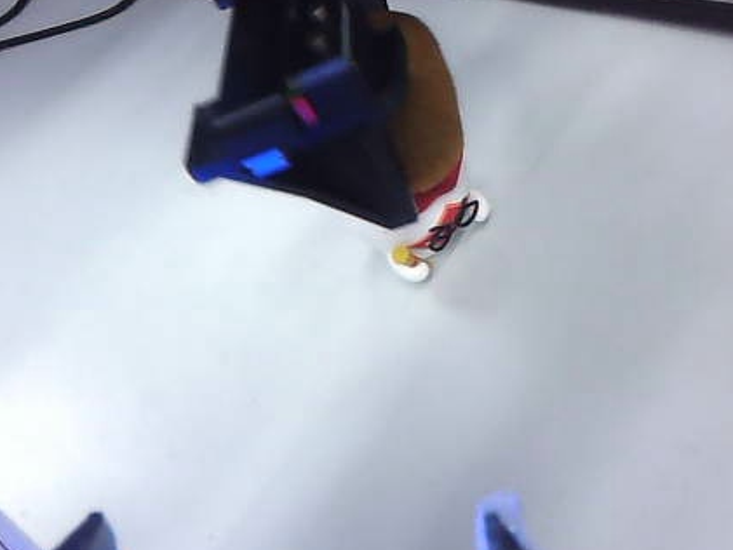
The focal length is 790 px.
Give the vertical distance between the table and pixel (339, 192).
94 millimetres.
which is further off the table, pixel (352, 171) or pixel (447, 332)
Pixel (352, 171).
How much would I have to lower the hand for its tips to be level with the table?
178 millimetres.
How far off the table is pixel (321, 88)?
156 millimetres.
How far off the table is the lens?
273 millimetres.
